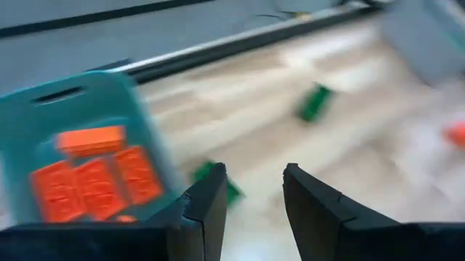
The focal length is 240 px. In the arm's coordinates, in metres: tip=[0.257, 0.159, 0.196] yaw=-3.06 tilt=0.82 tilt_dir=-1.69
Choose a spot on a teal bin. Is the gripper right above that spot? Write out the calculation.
Teal bin: at (43, 109)
Where the gripper would land: (208, 218)
Offset right in the picture ≈ -0.191 m
Offset up in the picture ≈ 0.103 m
Picture right, in the arm's axes = (cos(yaw), sin(yaw)) = (cos(-3.06), sin(-3.06)) = (-0.997, -0.082)
Picture up, in the arm's axes = (-sin(yaw), cos(yaw)) = (0.082, -0.997)
Move = offset right * picture right + offset up * picture up = -0.191 * (-0.997, -0.082) + 0.103 * (0.082, -0.997) = (0.199, -0.087) m
Goal = tip + move = (0.257, 0.159) + (0.199, -0.087) = (0.456, 0.072) m
Length of the move = sqrt(0.199^2 + (-0.087)^2) = 0.217 m
Lined up (within 0.02 m)? 0.217 >= 0.02, so no
